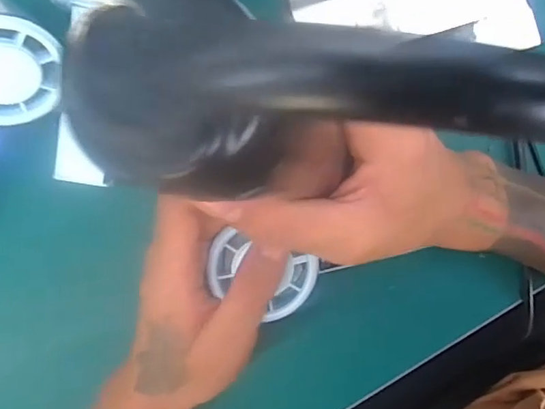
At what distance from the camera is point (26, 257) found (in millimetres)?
867

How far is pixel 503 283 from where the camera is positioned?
1.116 feet

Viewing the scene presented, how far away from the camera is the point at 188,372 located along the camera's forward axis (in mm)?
288

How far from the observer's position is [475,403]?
1.594 feet

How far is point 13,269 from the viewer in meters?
0.86

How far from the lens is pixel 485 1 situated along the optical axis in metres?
0.25

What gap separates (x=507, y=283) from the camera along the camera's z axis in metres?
0.34

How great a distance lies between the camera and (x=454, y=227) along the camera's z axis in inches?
9.42
